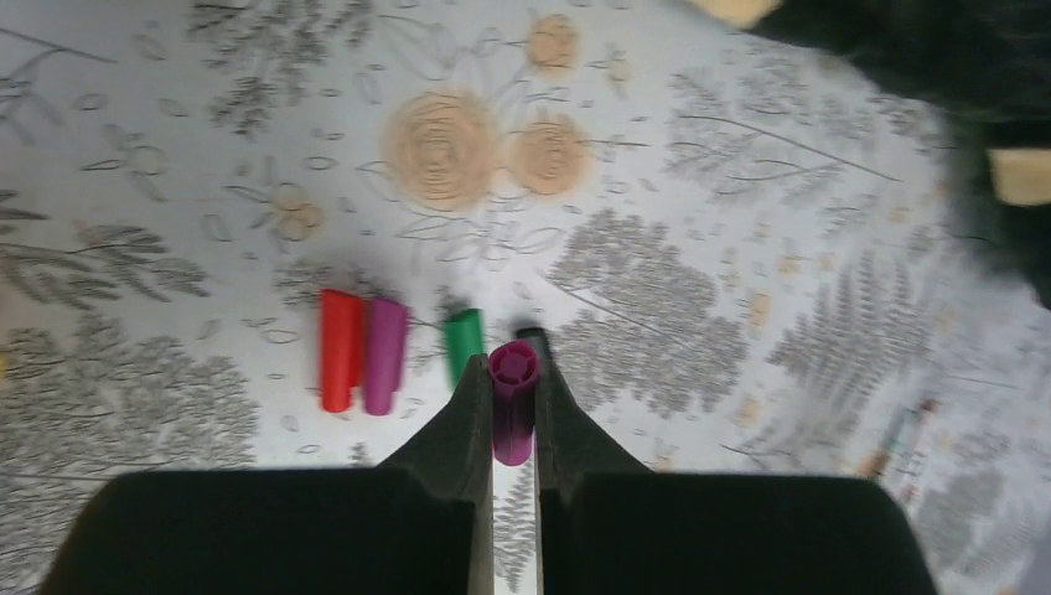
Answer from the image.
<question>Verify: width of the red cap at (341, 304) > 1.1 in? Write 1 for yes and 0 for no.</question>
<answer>0</answer>
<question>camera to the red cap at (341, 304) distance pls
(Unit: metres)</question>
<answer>0.169 m</answer>
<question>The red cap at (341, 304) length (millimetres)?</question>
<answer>40 mm</answer>
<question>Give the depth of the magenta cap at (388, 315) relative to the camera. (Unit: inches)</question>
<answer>6.9 in</answer>
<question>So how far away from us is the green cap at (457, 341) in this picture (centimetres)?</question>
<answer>19.4 cm</answer>
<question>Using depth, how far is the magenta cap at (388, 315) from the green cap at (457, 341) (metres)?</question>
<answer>0.029 m</answer>
